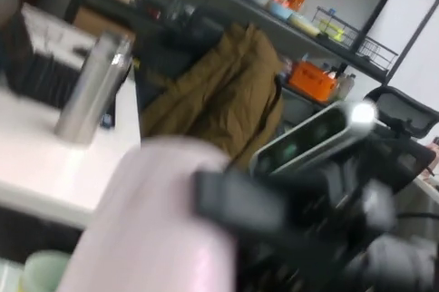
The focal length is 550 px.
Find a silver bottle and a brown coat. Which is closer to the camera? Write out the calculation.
Silver bottle: at (92, 89), depth ≈ 113.0 cm
Brown coat: at (228, 93), depth ≈ 182.0 cm
Depths: 113.0 < 182.0
Closer: silver bottle
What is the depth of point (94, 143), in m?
1.210
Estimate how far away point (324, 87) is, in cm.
278.3
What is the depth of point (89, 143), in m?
1.189
